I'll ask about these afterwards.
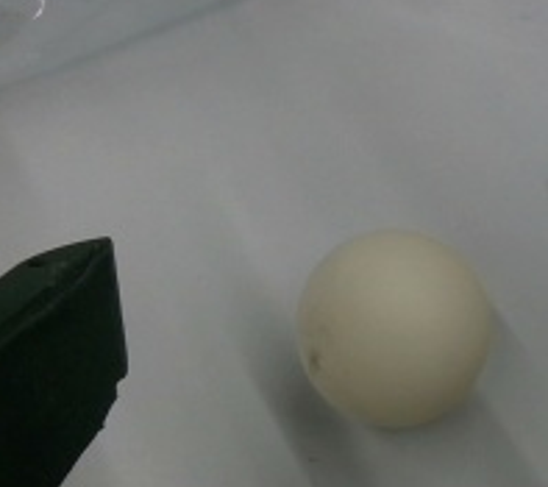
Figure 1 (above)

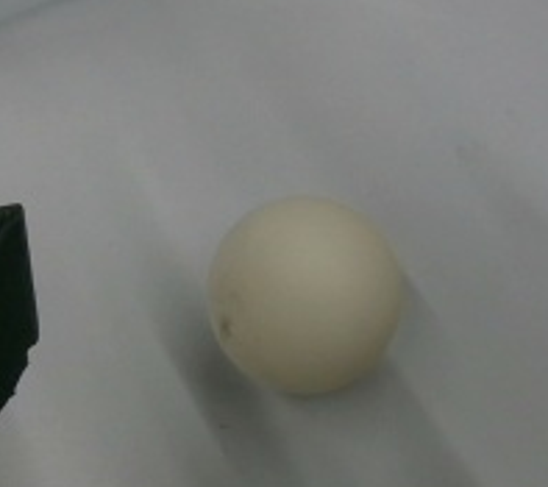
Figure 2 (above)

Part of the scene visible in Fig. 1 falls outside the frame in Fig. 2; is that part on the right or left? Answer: left
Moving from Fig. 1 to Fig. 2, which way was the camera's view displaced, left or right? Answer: right
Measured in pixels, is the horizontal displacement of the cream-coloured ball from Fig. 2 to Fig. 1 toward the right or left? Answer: right
